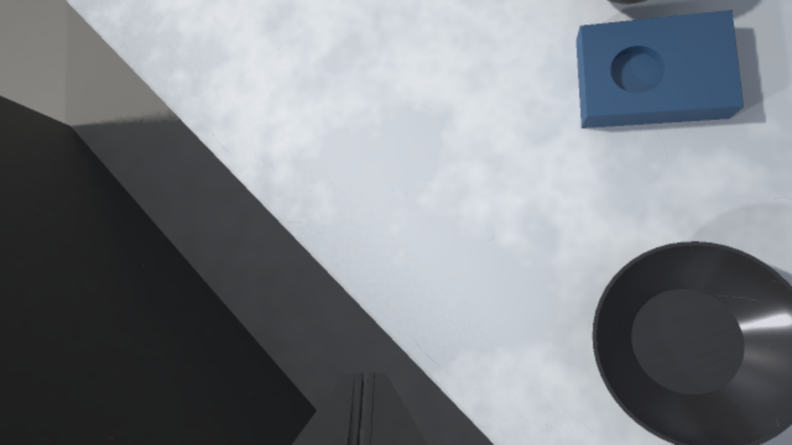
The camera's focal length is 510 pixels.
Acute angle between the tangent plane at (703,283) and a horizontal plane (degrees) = 40°
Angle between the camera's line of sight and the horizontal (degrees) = 75°
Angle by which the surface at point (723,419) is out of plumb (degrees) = 47°
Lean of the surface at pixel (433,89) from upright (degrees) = 90°
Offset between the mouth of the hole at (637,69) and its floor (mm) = 7 millimetres
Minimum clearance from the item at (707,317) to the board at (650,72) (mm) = 64 millimetres
